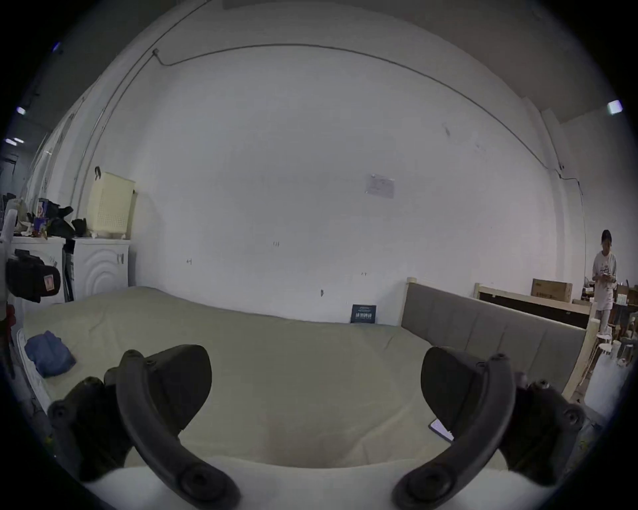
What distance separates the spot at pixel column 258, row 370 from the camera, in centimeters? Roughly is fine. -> 55cm.
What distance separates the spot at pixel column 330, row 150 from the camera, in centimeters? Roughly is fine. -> 122cm.
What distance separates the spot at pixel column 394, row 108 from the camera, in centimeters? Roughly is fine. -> 125cm.
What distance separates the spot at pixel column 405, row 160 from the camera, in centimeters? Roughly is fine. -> 127cm.
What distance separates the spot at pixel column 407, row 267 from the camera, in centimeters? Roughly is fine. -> 128cm.
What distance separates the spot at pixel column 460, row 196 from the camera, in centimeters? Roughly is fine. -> 131cm.
